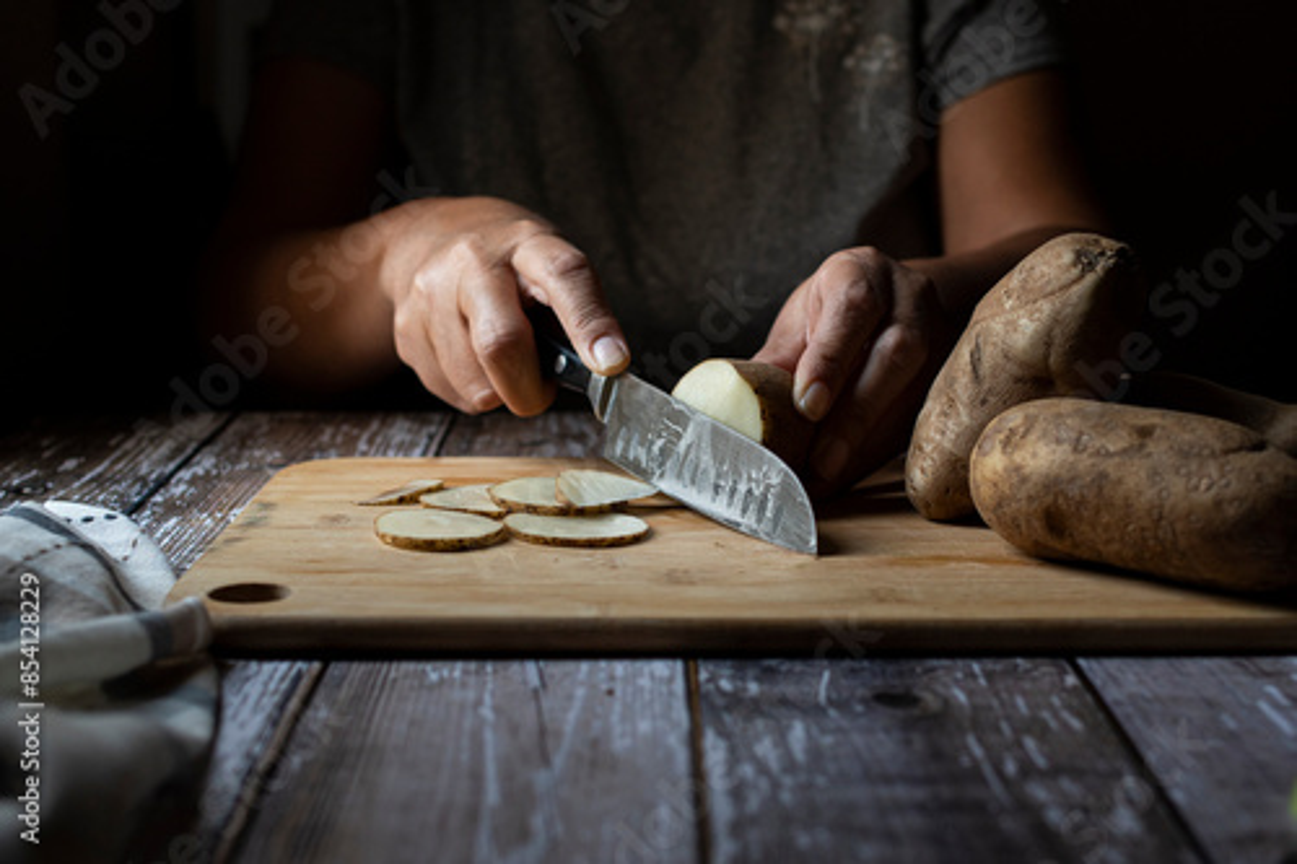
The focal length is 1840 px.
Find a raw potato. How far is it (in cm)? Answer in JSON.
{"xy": [1023, 356], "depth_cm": 74.8}
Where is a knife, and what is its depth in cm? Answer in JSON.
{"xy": [688, 452], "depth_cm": 77.7}
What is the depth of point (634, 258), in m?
1.117
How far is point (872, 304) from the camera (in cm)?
80.4
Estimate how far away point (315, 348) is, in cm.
105.1
